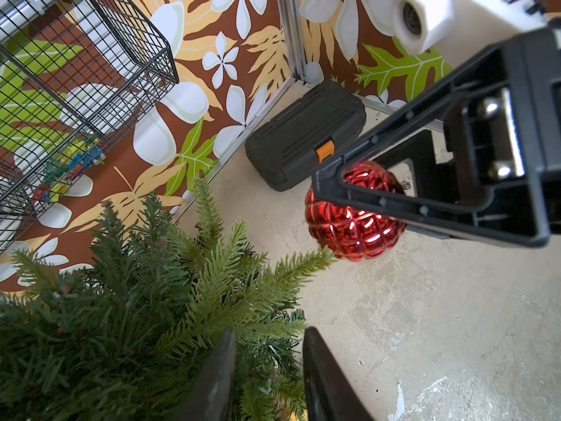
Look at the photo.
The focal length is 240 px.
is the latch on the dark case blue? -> No, it's orange.
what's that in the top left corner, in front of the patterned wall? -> A black wire basket
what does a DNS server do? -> It translates domain names into IP addresses.
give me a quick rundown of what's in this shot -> A black gripper arm is by a shiny red ornament, with artificial evergreen branches, a black case and a wire basket around it, against a floral-patterned backdrop.
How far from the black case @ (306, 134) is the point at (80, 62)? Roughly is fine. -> The 3D distance between the point at (80, 62) and the black case @ (306, 134) comes to 378 mm.
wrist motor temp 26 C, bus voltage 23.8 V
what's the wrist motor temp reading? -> 26 C
